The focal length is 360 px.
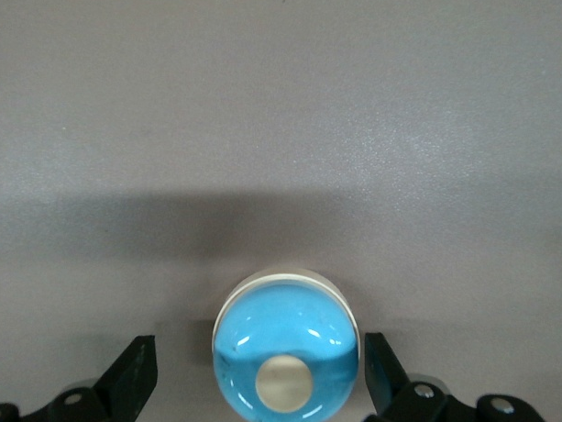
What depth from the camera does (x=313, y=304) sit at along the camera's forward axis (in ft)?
0.443

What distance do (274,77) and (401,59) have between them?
0.180 feet

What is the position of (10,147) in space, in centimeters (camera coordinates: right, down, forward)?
(-12.2, -2.9, 15.9)

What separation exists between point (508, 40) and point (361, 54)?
6.3cm

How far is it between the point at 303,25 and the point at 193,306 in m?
0.133

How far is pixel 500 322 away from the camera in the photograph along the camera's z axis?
6.15 inches

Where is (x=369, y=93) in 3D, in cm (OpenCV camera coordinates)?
(3.8, -5.1, 15.3)

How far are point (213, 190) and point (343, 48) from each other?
0.083 metres

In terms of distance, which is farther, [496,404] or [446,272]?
[446,272]

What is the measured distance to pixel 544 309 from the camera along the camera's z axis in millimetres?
155

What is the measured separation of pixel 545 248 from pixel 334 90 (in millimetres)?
116

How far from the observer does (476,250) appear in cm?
15.5

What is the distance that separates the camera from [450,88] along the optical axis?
15.1 cm

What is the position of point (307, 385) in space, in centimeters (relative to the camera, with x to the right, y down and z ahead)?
(0.9, 6.1, 12.3)

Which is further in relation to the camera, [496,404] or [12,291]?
[12,291]

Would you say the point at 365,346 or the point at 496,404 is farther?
the point at 365,346

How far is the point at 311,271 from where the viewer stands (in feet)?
0.521

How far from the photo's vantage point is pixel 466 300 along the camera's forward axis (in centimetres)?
15.6

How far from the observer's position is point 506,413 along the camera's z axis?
91 millimetres

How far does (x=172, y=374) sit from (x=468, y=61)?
19.1cm

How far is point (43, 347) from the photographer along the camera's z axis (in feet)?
0.538
